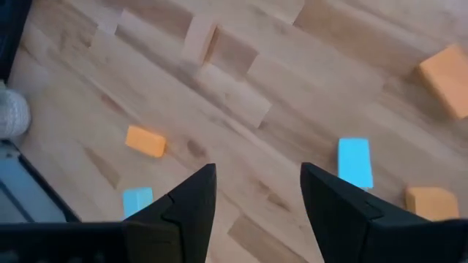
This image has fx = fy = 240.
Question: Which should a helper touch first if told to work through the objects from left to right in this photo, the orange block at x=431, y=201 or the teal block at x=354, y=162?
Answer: the teal block

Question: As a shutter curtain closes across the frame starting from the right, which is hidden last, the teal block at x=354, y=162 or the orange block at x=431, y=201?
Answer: the teal block

